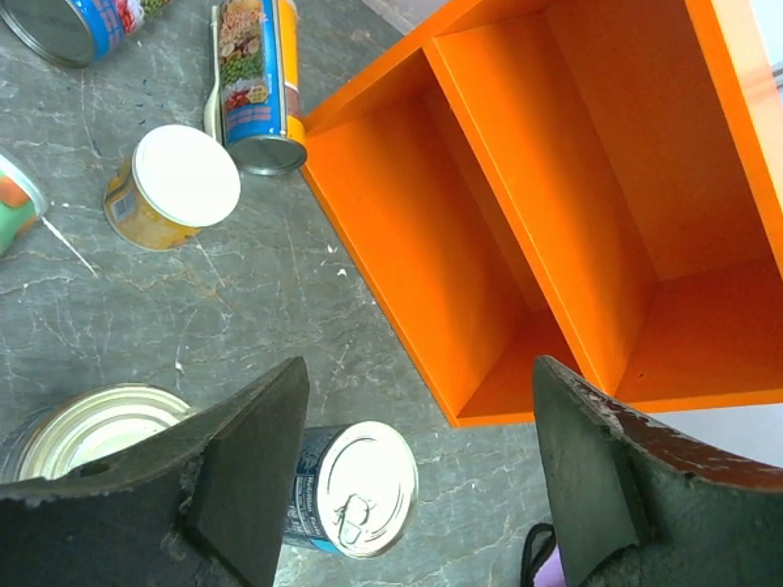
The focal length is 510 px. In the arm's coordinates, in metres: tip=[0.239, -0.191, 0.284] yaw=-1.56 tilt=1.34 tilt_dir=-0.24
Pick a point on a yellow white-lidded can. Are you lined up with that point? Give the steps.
Yellow white-lidded can: pixel (175, 187)
Going straight down, the gripper lands at: (110, 436)
Error right in the image: about -0.012 m, ignoring height (the point only appears right of the landing spot because of the viewpoint)
Error up in the image: about 0.145 m
Image right, in the arm's axes = (cos(yaw), sin(yaw)) = (cos(-1.56), sin(-1.56)) = (0.011, -1.000)
Image up, in the arm's axes = (-sin(yaw), cos(yaw)) = (1.000, 0.011)
Move = error right * image right + error up * image up = -0.012 * (0.011, -1.000) + 0.145 * (1.000, 0.011) = (0.145, 0.014) m
Target = tip + move = (0.239, -0.191) + (0.145, 0.014) = (0.384, -0.177) m
Distance to move = sqrt(0.145^2 + 0.014^2) = 0.146 m
Lined up (within 0.02 m)? 0.146 >= 0.02, so no
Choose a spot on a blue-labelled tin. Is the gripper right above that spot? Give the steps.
Blue-labelled tin: pixel (71, 26)
Going straight down, the gripper lands at: (110, 436)
Error right in the image: about -0.082 m
Error up in the image: about 0.238 m
Image right, in the arm's axes = (cos(yaw), sin(yaw)) = (cos(-1.56), sin(-1.56)) = (0.011, -1.000)
Image up, in the arm's axes = (-sin(yaw), cos(yaw)) = (1.000, 0.011)
Move = error right * image right + error up * image up = -0.082 * (0.011, -1.000) + 0.238 * (1.000, 0.011) = (0.237, 0.085) m
Target = tip + move = (0.239, -0.191) + (0.237, 0.085) = (0.476, -0.106) m
Distance to move = sqrt(0.237^2 + 0.085^2) = 0.252 m
Lined up (within 0.02 m)? 0.252 >= 0.02, so no
